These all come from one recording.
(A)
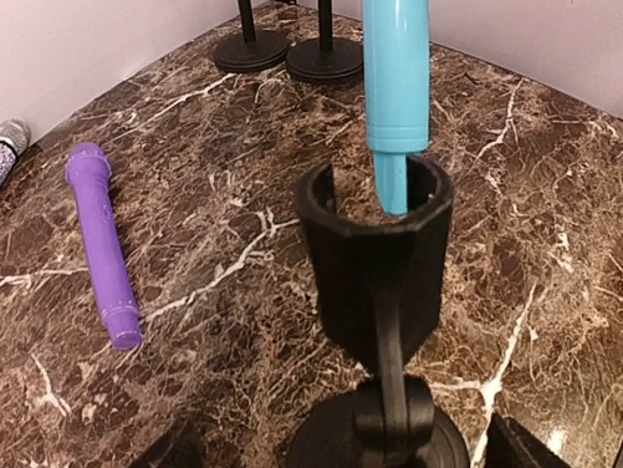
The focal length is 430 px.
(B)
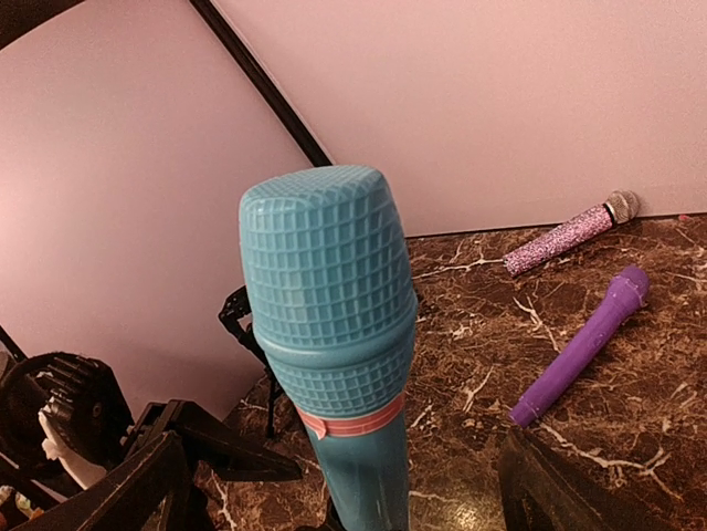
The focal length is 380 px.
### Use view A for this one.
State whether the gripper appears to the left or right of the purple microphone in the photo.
right

